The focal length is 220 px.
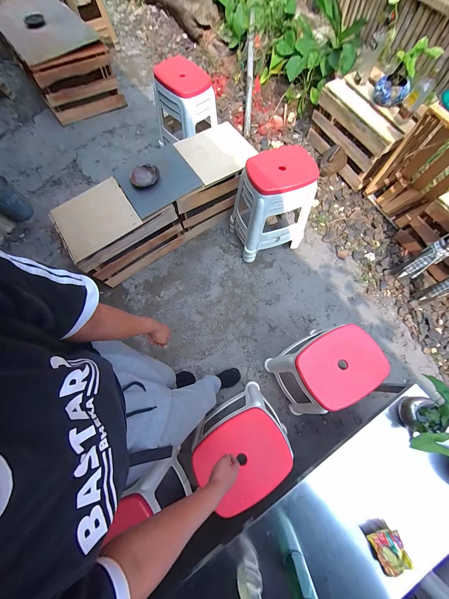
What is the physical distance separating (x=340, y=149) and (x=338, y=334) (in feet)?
4.196

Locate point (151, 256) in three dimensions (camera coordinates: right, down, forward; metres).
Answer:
(-0.468, -0.275, 1.420)

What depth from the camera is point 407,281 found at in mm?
1319

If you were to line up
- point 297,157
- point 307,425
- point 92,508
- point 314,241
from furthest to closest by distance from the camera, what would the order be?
point 314,241 > point 307,425 > point 297,157 > point 92,508

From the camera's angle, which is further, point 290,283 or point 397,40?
point 397,40

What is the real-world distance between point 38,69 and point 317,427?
258.5 cm

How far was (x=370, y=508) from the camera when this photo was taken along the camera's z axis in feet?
2.623

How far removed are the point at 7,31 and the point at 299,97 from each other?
6.229 ft

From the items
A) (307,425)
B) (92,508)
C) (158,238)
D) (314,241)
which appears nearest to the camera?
(92,508)

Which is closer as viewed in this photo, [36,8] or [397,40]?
[36,8]

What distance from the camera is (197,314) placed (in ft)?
4.544

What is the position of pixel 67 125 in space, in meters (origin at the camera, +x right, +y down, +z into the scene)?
(-1.144, -1.266, 1.619)

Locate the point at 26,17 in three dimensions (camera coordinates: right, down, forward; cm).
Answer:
(-114.0, -162.0, 127.4)

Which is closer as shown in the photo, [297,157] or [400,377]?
[297,157]

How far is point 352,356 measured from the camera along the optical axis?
0.866 meters

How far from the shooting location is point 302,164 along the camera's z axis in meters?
1.014

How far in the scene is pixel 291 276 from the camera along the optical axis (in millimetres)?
1434

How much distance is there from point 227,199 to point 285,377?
1.164 m

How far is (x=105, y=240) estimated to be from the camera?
1.199m

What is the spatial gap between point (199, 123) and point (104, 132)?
0.800m

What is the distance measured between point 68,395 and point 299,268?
140.1 centimetres

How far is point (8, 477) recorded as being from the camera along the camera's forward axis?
0.152 m

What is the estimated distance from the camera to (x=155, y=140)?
1.684 m
